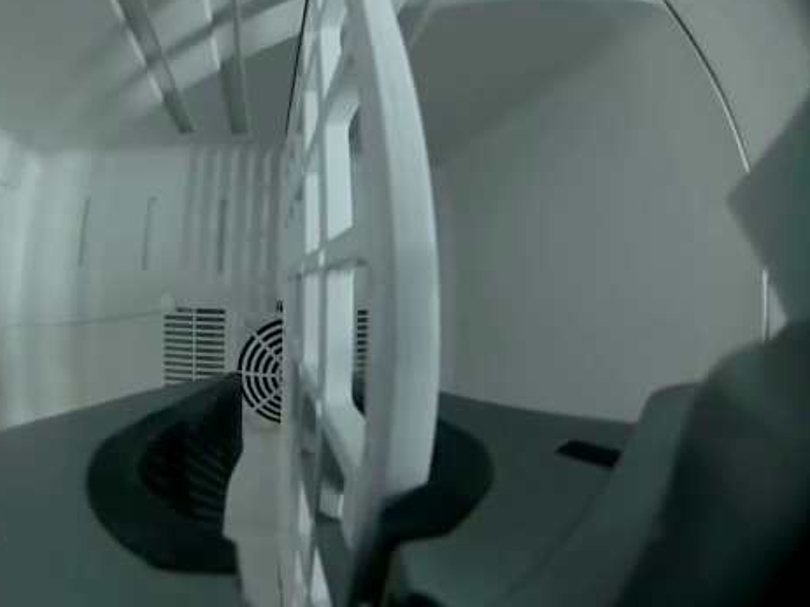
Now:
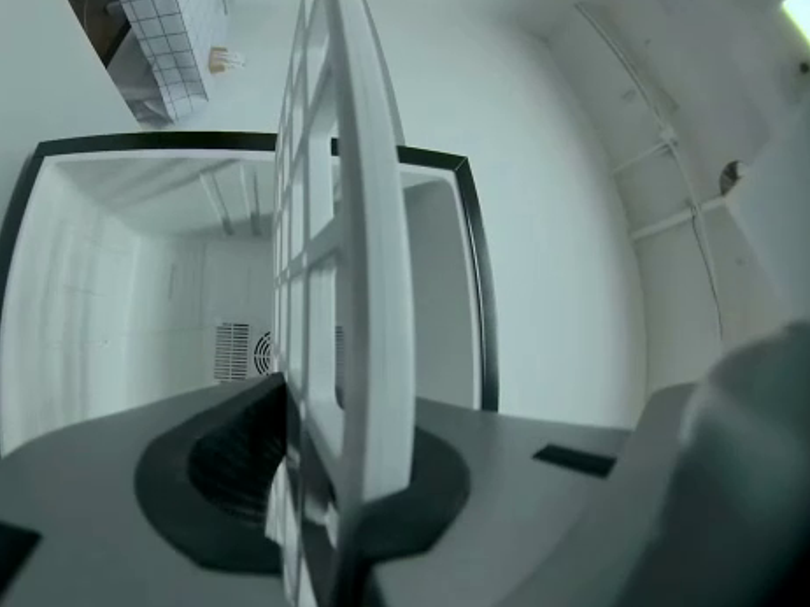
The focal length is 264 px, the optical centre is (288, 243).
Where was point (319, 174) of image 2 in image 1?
moved
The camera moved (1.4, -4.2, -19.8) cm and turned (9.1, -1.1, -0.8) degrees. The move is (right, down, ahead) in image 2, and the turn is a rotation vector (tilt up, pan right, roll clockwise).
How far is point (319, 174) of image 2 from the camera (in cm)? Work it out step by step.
Match in image 1: it moved, so can't triangulate
Depth ≈ 9.5 cm
